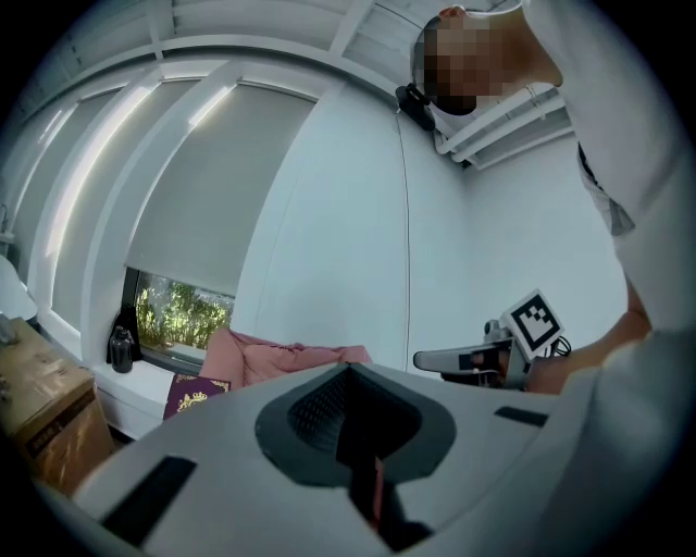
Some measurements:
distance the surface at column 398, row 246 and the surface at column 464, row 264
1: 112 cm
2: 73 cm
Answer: 2: 73 cm
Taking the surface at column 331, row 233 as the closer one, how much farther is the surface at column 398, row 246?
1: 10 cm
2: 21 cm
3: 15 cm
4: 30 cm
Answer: 3: 15 cm
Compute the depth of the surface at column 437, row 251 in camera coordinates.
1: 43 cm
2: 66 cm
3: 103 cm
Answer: 3: 103 cm
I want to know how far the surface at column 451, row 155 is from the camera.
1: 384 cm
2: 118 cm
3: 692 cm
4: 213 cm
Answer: 2: 118 cm
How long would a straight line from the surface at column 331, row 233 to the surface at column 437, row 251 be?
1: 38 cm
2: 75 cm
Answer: 2: 75 cm
